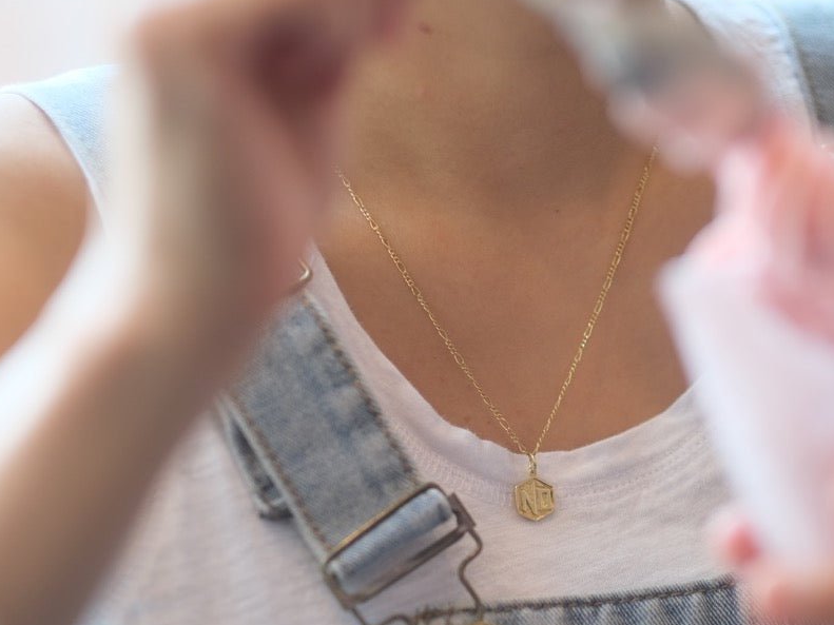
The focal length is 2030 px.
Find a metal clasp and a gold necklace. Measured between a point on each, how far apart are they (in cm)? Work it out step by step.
Metal clasp: pixel (405, 565), depth ≈ 56.9 cm
Gold necklace: pixel (534, 486), depth ≈ 60.2 cm
Gap in the image plane ≈ 4.2 cm
Depth gap = 60.2 − 56.9 = 3.3 cm
Straight-line distance = √(gap in the image plane² + depth gap²) = √(4.2² + 3.3²) = 5.3 cm
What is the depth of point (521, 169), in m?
0.65
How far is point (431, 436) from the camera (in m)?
0.60
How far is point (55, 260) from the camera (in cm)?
59.1
